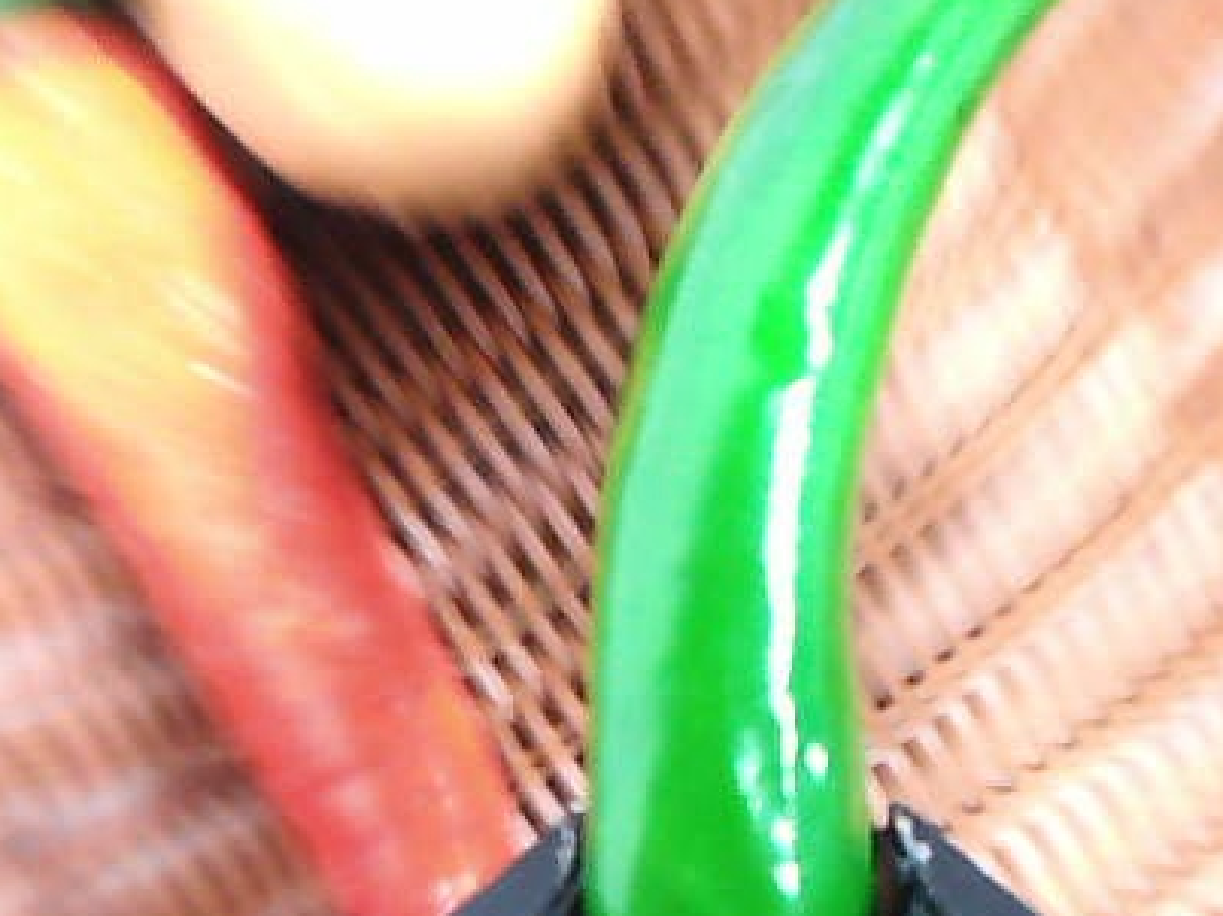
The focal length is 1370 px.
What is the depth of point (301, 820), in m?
0.176
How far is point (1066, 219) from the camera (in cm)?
20.3
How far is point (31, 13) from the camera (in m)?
0.177
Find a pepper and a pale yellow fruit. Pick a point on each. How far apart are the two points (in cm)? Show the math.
Pepper: at (40, 177), depth: about 17.2 cm
Pale yellow fruit: at (392, 13), depth: about 16.0 cm
Difference in the image plane: about 4.9 cm
Depth difference = 17.2 - 16.0 = 1.2 cm
Distance = sqrt(difference in the image plane^2 + depth difference^2) = sqrt(4.9^2 + 1.2^2) = 5.0 cm
